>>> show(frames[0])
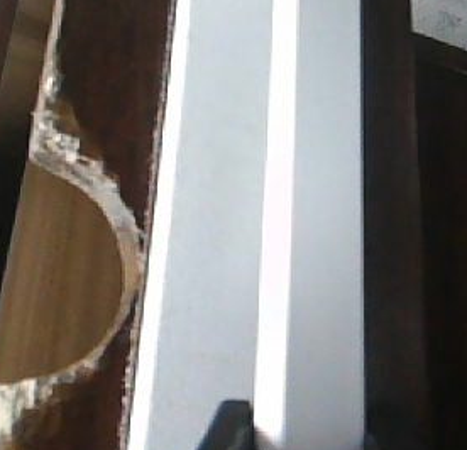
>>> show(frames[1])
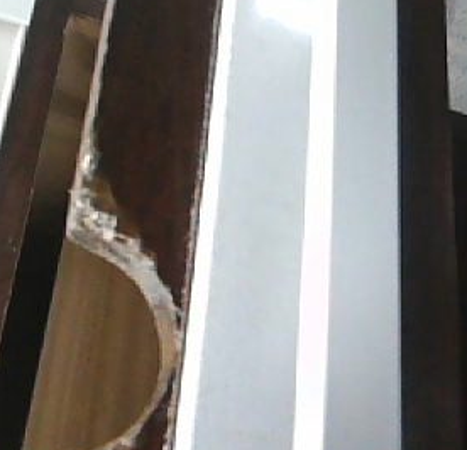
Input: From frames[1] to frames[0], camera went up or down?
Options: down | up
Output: down
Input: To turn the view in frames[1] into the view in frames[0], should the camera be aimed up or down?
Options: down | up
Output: down
